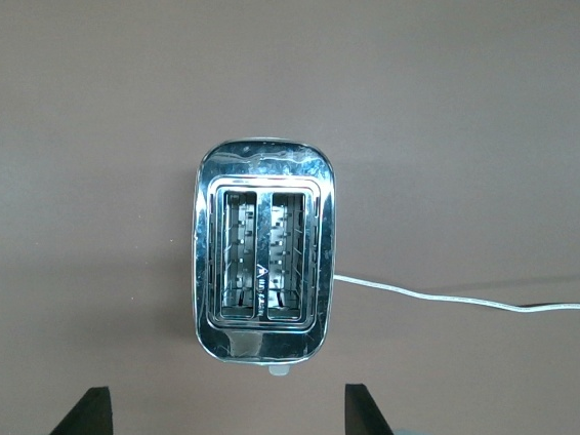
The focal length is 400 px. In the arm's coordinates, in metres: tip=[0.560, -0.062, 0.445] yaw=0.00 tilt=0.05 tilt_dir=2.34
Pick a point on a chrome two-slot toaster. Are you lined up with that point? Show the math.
Chrome two-slot toaster: at (265, 265)
Spot straight below the gripper: (250, 281)
Offset right in the image ~ 0.017 m
Offset up in the image ~ 0.018 m
Image right, in the arm's axes = (cos(yaw), sin(yaw)) = (cos(0.00), sin(0.00)) = (1.000, 0.000)
Image up, in the arm's axes = (-sin(yaw), cos(yaw)) = (0.000, 1.000)
Move = offset right * image right + offset up * image up = 0.017 * (1.000, 0.000) + 0.018 * (0.000, 1.000) = (0.017, 0.018) m
Target = tip + move = (0.560, -0.062) + (0.017, 0.018) = (0.577, -0.044) m
Length of the move = sqrt(0.017**2 + 0.018**2) = 0.025 m
Lined up (within 0.02 m)? 0.025 >= 0.02, so no
